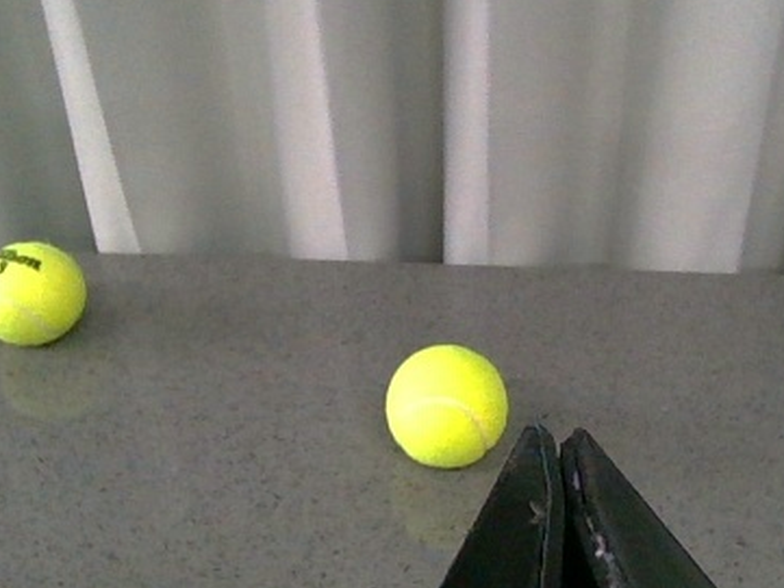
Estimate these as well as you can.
How about the ball at x=448, y=400, does it exceed 20 cm across?
[A] Yes
[B] No

B

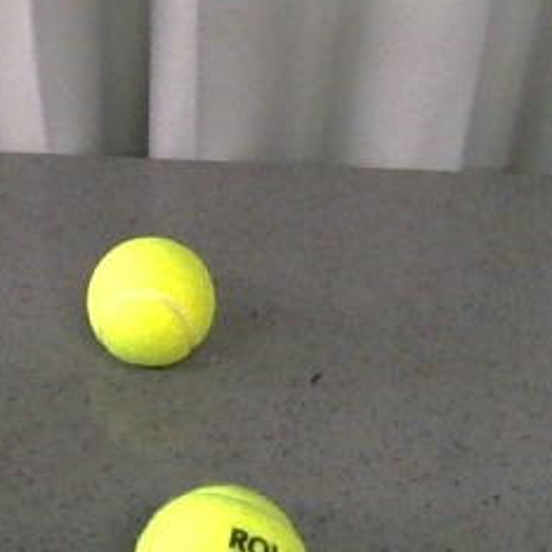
How about the Wilson tennis ball at x=149, y=286, does it exceed 3 cm across?
[A] No
[B] Yes

B

